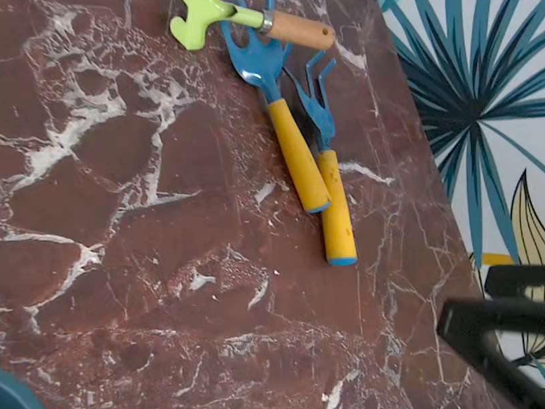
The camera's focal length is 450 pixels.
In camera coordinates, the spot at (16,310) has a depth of 23 cm.
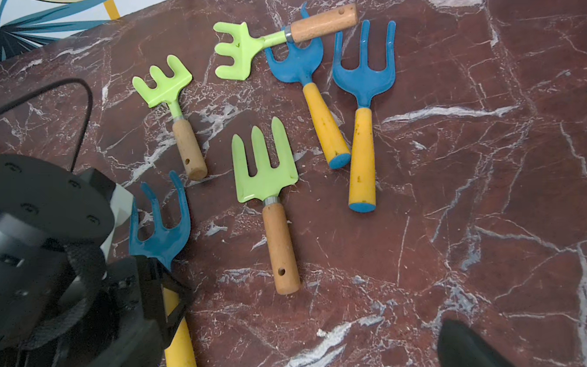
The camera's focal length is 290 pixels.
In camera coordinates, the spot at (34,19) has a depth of 51 cm.
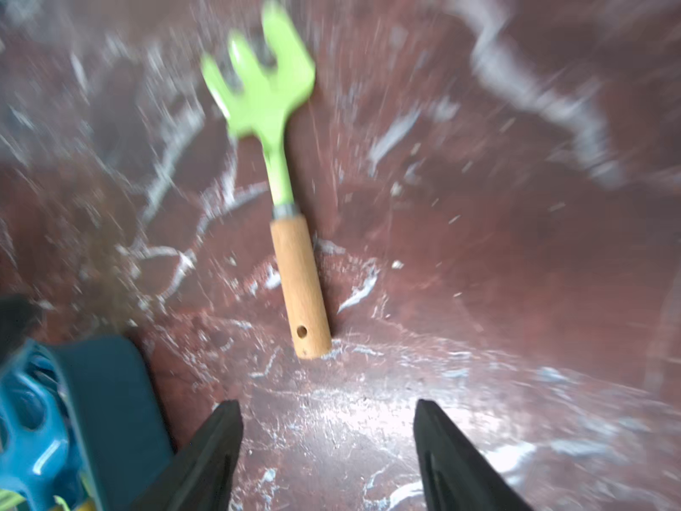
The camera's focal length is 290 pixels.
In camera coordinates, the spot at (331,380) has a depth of 19 cm.
